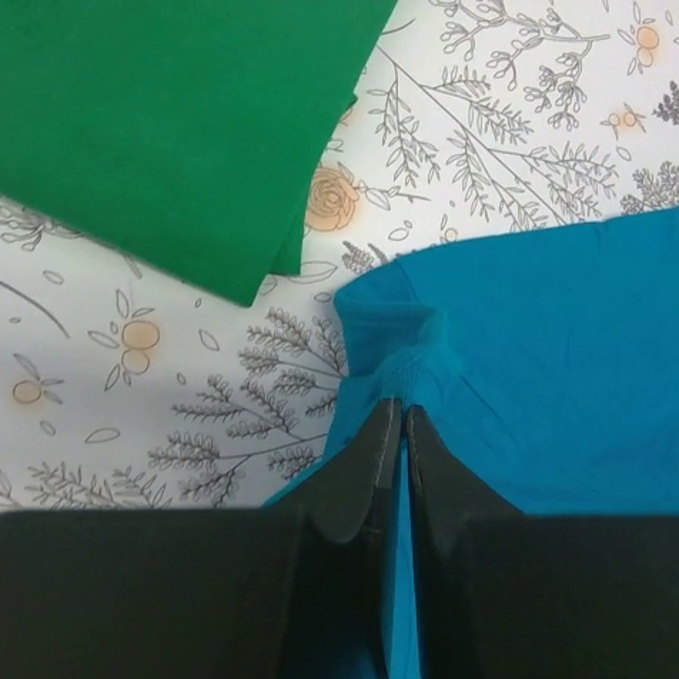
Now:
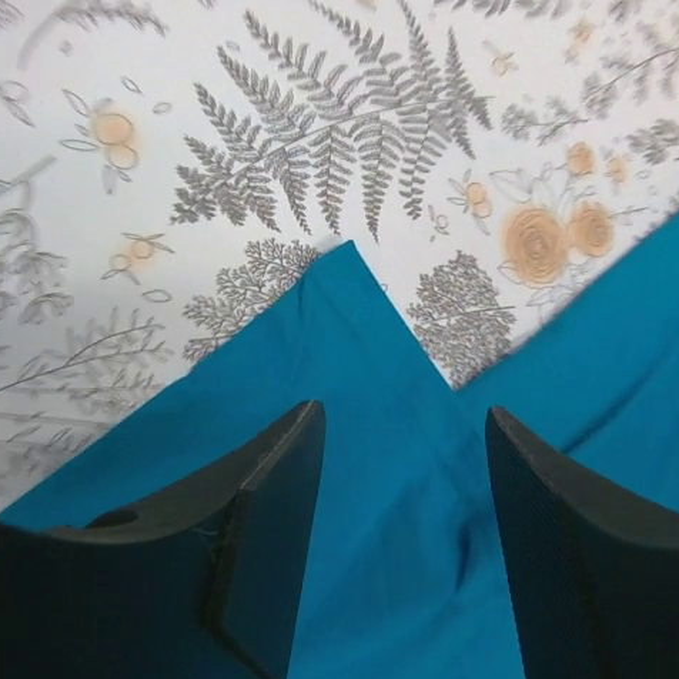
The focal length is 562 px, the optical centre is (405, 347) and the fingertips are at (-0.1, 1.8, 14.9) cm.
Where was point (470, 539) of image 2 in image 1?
out of view
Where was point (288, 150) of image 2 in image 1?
out of view
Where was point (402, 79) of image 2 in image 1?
out of view
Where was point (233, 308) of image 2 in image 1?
[661, 191]
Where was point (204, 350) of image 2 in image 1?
[633, 206]
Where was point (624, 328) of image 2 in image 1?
out of view
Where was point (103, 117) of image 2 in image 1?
[645, 28]
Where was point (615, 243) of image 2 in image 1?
out of view
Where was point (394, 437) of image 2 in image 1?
out of view
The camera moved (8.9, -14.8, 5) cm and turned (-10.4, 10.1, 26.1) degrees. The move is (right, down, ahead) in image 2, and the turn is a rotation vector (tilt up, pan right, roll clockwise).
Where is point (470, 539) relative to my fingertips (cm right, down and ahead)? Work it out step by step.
Match in image 1: out of view, so can't triangulate
Depth ~ 25.8 cm
Right of the camera = (x - centre x) * depth / focal length = (470 - 405) * 25.8 / 562 = 3.0 cm
Down from the camera = (y - centre y) * depth / focal length = (539 - 347) * 25.8 / 562 = 8.8 cm
From the fingertips = (right, down, depth) - fingertips = (3.0, 8.8, 25.8) - (-0.1, 1.8, 14.9) = (3.1, 7.0, 10.9) cm
Between the fingers? no
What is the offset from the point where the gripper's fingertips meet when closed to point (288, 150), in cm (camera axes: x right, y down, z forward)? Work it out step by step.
Match in image 1: out of view, so can't triangulate
Depth ~ 22.7 cm
Right of the camera = (x - centre x) * depth / focal length = (288 - 405) * 22.7 / 562 = -4.7 cm
Down from the camera = (y - centre y) * depth / focal length = (150 - 347) * 22.7 / 562 = -8.0 cm
From the fingertips = (right, down, depth) - fingertips = (-4.7, -8.0, 22.7) - (-0.1, 1.8, 14.9) = (-4.6, -9.8, 7.8) cm
Between the fingers? no
